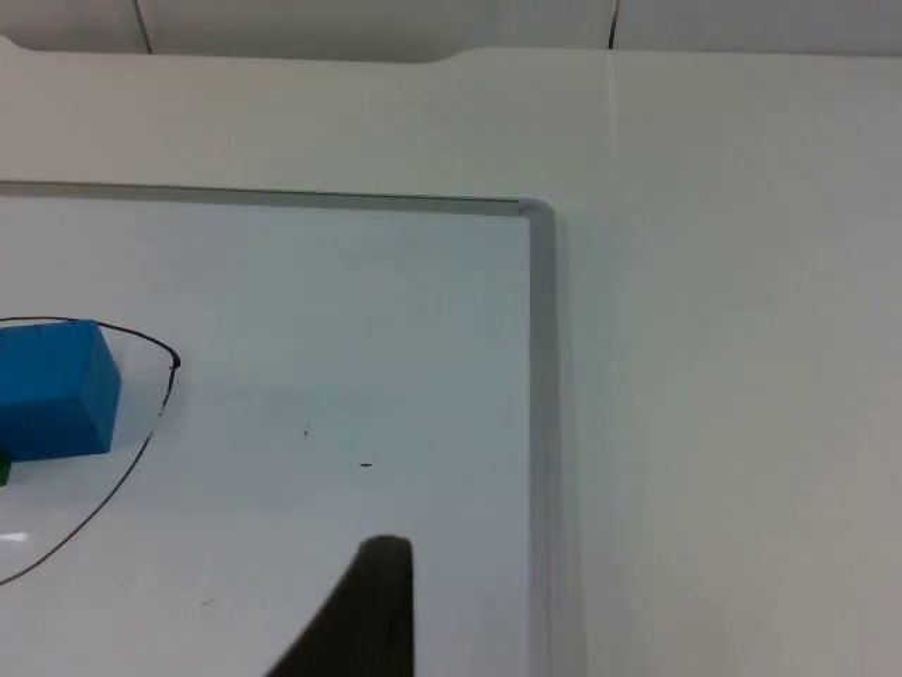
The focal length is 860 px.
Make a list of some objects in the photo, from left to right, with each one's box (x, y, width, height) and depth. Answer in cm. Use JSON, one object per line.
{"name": "whiteboard", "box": [0, 186, 557, 491], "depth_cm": 48.5}
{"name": "blue cube", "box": [0, 320, 121, 143], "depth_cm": 41.2}

